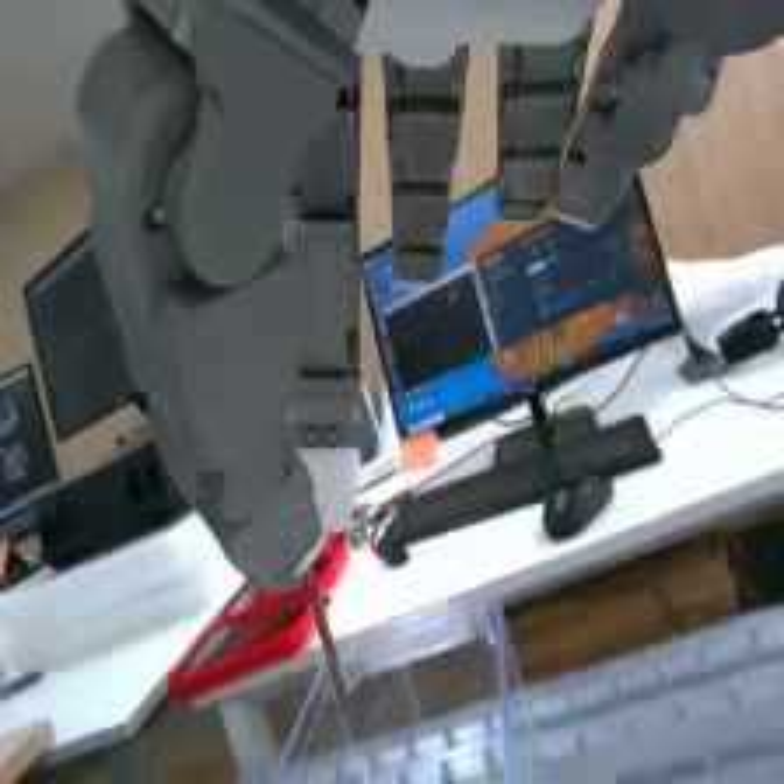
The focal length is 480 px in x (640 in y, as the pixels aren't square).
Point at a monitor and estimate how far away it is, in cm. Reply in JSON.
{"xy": [512, 313], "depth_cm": 92.5}
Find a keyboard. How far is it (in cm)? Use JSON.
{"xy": [624, 446], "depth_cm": 70.5}
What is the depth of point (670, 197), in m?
2.239
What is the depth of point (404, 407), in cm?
100.5
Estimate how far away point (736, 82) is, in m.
2.168
